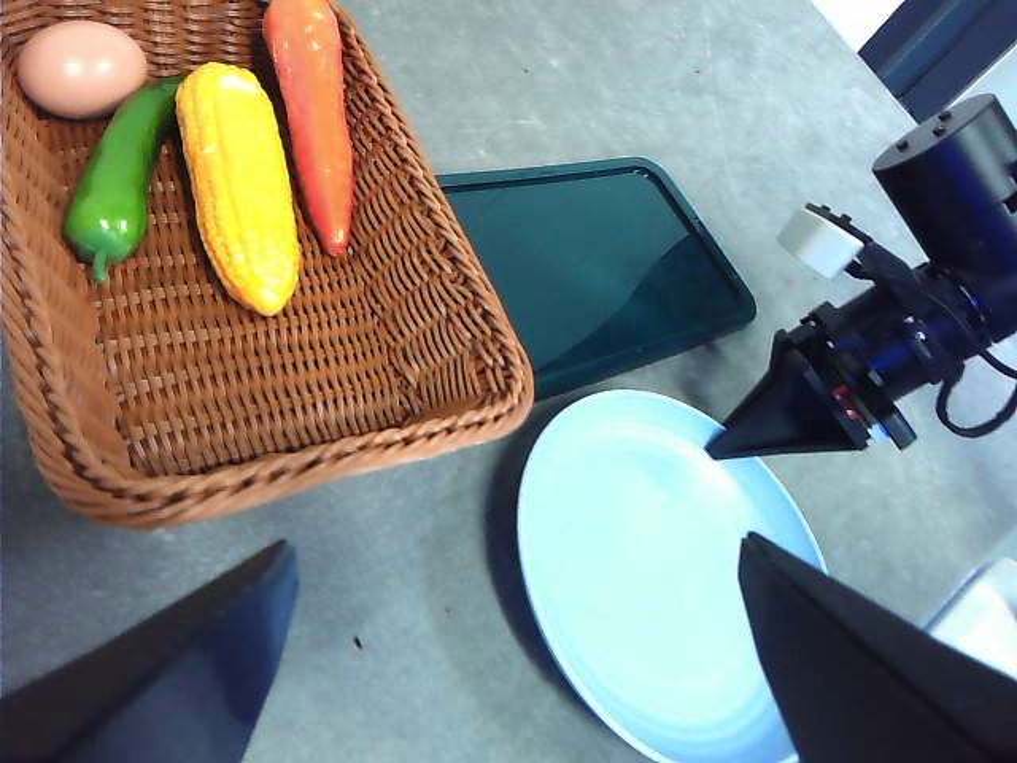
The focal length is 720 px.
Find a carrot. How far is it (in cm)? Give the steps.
Position in the image: (312, 110)
Opposite edges: (290, 131), (347, 118)
Size in pixels = √((347 - 290)² + (131 - 118)²) = 58 px
Physical size ≈ 3.1 cm
Depth = focal length · physical size / size in pixels = 720 · 3.1 / 58 = 38.5 cm
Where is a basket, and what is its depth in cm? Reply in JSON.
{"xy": [398, 342], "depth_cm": 37.3}
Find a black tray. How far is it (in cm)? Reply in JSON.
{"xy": [596, 263], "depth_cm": 49.8}
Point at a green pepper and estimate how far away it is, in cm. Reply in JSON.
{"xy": [107, 183], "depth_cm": 31.8}
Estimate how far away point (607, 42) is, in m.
0.676
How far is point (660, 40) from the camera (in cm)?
72.7
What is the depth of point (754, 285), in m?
0.577
